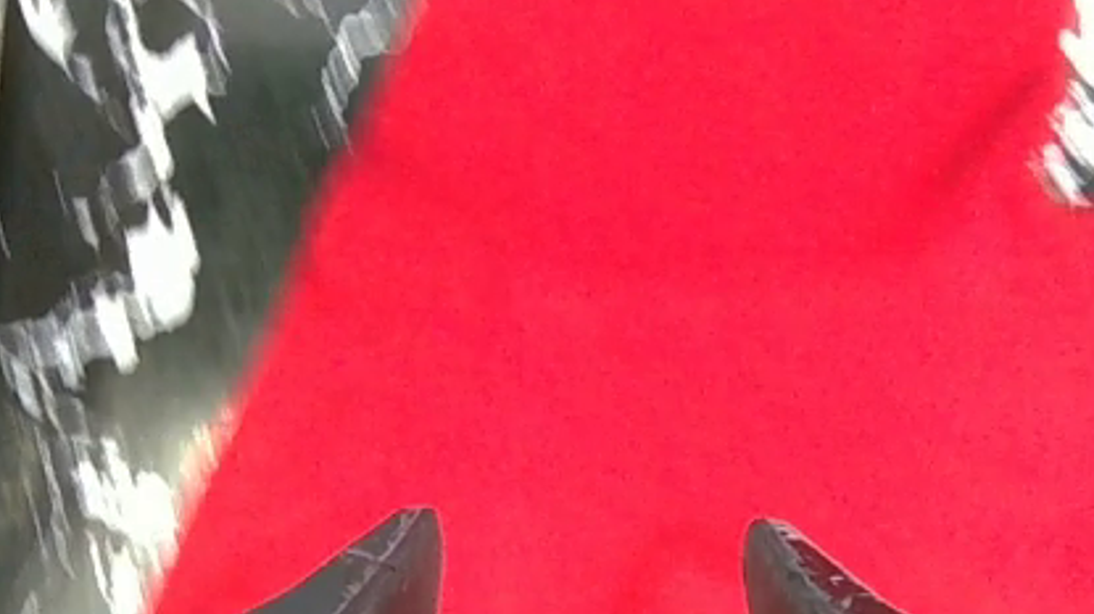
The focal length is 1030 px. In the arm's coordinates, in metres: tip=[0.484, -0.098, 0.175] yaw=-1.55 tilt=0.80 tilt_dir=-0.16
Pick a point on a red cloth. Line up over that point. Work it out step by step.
Red cloth: pixel (691, 246)
Where the gripper would land: (502, 429)
Gap right in the image ≈ 0.056 m
Gap up in the image ≈ 0.055 m
Image right, in the arm's axes = (cos(yaw), sin(yaw)) = (cos(-1.55), sin(-1.55)) = (0.021, -1.000)
Image up, in the arm's axes = (-sin(yaw), cos(yaw)) = (1.000, 0.021)
Move = gap right × image right + gap up × image up = 0.056 × (0.021, -1.000) + 0.055 × (1.000, 0.021) = (0.056, -0.055) m
Goal = tip + move = (0.484, -0.098) + (0.056, -0.055) = (0.540, -0.153) m
Length of the move = √(0.056² + (-0.055)²) = 0.078 m
Lined up before moving (within 0.02 m)? 0.078 ≥ 0.02, so no
